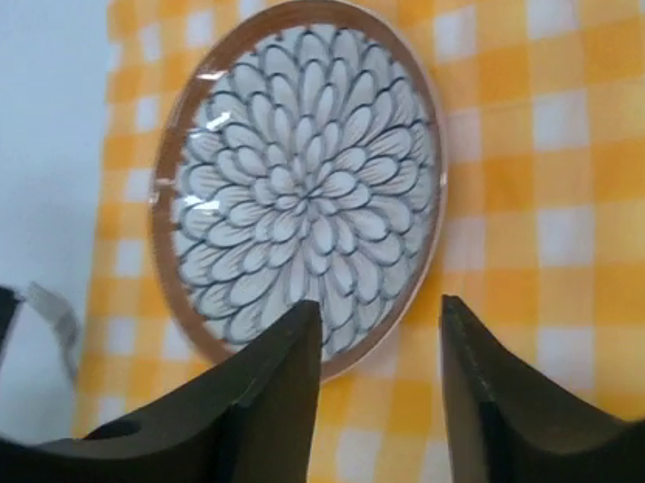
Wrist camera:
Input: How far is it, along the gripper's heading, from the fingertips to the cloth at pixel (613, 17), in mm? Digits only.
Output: 156
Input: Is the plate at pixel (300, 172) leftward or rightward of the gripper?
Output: left
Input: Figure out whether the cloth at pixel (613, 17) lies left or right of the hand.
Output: right
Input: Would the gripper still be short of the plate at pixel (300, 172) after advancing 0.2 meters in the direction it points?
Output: Nope
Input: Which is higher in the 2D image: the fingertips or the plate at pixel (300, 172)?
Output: The plate at pixel (300, 172)
